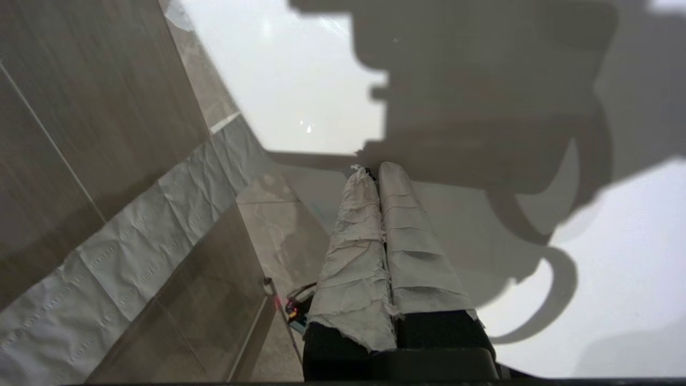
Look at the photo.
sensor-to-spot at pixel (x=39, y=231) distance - 380 millimetres
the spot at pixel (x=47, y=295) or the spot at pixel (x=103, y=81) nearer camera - The spot at pixel (x=47, y=295)
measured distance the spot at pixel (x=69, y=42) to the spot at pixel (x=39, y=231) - 233 millimetres
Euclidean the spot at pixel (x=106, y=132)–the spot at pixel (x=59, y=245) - 160 millimetres
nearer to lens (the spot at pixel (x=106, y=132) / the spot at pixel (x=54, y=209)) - The spot at pixel (x=54, y=209)
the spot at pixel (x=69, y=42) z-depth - 424 millimetres
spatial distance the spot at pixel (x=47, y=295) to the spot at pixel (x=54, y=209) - 136 millimetres
